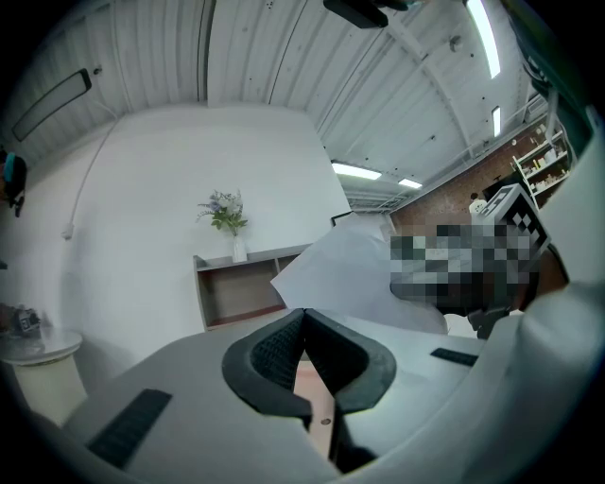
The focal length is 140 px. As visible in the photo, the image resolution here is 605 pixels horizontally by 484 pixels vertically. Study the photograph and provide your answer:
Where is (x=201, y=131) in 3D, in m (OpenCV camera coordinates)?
(-0.791, -0.851, 0.811)

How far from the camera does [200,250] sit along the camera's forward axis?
0.611 m

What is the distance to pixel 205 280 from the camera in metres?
0.559

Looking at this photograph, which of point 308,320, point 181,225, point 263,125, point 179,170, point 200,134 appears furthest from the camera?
point 263,125

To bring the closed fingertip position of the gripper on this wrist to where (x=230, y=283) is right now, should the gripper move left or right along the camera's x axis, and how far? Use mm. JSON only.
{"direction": "left", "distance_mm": 356}

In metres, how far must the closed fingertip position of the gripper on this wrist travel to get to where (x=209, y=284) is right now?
0.667

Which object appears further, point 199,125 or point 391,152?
point 391,152

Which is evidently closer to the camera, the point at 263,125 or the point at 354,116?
the point at 263,125

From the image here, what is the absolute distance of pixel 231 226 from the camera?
23.99 inches

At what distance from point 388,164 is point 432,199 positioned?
9.655 ft

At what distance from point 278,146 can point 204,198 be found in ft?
2.353

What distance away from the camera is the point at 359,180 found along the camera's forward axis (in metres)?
3.458

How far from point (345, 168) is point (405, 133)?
5.221 ft

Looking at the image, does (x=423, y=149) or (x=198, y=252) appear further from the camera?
(x=423, y=149)

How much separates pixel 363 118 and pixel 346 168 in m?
0.859

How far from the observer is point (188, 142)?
74.5 centimetres

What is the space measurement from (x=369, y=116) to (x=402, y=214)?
15.869 feet

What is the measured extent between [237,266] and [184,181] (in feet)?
2.077

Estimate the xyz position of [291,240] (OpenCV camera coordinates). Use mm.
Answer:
(-67, -1, 815)

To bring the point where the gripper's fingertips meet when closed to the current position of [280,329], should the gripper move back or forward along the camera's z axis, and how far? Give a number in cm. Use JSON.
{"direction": "back", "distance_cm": 3.4}

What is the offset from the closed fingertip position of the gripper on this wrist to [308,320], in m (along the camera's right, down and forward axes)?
(-0.004, 0.005, -0.014)

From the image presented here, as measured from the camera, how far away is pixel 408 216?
16.461 ft

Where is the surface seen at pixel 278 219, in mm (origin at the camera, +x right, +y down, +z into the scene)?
(-146, -123, 826)

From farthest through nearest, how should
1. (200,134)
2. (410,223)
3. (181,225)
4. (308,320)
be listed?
(410,223), (200,134), (181,225), (308,320)

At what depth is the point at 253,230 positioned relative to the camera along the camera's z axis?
749 millimetres

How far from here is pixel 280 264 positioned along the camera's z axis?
0.735 m

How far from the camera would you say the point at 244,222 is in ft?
2.040
